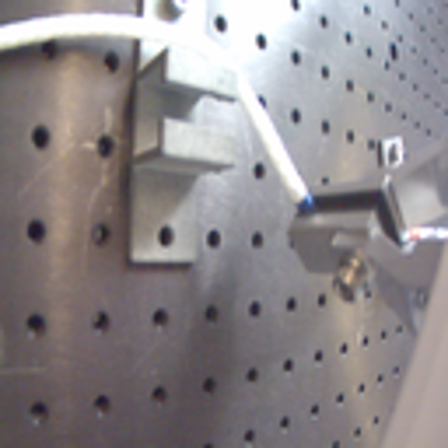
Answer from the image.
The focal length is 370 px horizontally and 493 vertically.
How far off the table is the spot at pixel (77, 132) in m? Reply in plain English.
Its height is 0.000 metres.
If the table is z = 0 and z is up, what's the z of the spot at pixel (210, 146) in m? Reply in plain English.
It's 0.028 metres up.
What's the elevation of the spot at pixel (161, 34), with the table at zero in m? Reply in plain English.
Its height is 0.015 metres.
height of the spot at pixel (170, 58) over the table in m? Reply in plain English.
Its height is 0.028 metres.
